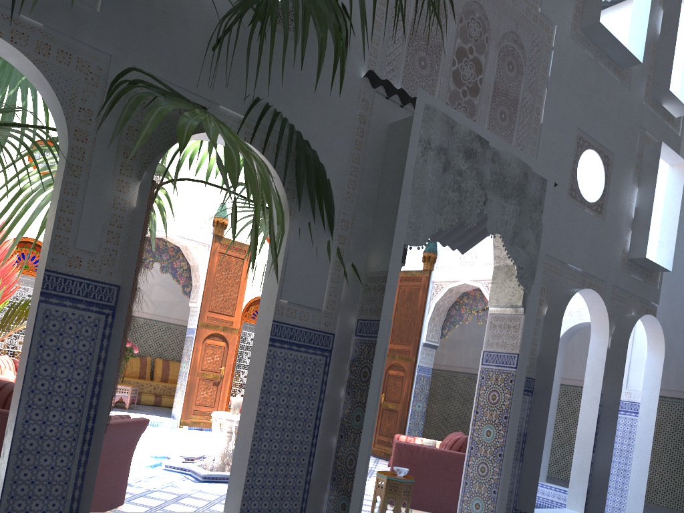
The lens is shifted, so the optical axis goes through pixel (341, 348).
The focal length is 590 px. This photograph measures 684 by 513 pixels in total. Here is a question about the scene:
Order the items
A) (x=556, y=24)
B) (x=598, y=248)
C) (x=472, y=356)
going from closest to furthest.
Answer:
(x=556, y=24)
(x=598, y=248)
(x=472, y=356)

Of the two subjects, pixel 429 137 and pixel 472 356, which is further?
pixel 472 356

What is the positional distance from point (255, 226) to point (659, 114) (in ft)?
14.8

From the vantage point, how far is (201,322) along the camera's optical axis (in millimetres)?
7464

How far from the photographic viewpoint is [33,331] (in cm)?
222

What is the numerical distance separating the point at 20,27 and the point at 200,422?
5.84m

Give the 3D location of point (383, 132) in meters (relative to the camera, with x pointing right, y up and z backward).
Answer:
(0.23, 1.19, -3.21)

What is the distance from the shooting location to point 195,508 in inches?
146

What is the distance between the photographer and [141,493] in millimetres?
3849

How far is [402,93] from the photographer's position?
10.6 ft

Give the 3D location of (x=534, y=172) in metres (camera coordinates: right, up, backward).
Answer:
(1.18, 1.08, -3.57)

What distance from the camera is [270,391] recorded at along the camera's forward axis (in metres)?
2.86

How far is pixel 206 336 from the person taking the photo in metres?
7.53

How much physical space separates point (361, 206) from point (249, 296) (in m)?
4.96

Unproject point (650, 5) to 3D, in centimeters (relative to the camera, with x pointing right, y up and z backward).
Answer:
(256, 285, -485)

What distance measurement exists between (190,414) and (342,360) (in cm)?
480

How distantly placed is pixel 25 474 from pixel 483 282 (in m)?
5.60

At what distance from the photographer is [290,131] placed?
9.08ft

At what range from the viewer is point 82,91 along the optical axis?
227 centimetres

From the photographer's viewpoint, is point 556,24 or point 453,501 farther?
point 453,501

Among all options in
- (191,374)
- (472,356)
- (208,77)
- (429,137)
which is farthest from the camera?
(472,356)

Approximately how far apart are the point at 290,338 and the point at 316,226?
59cm

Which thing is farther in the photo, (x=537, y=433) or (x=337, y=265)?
(x=537, y=433)
